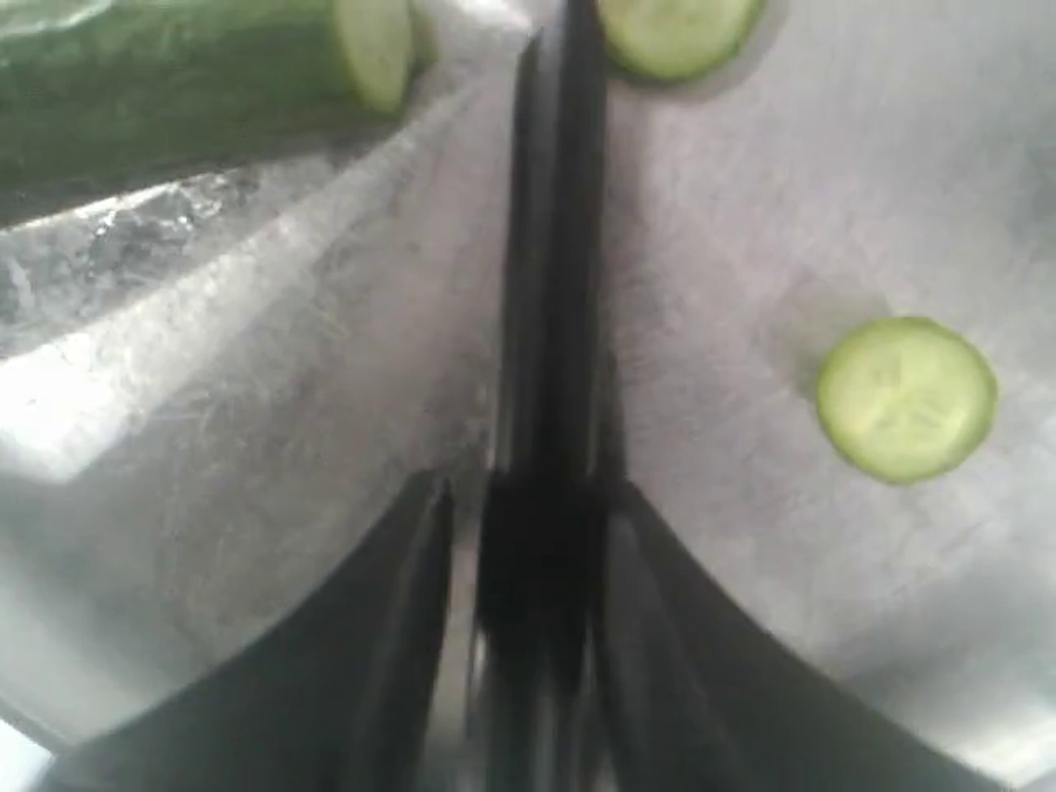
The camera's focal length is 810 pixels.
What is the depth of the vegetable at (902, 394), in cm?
10.5
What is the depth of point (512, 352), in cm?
10.9
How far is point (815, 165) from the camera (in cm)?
11.5
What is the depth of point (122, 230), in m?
0.126
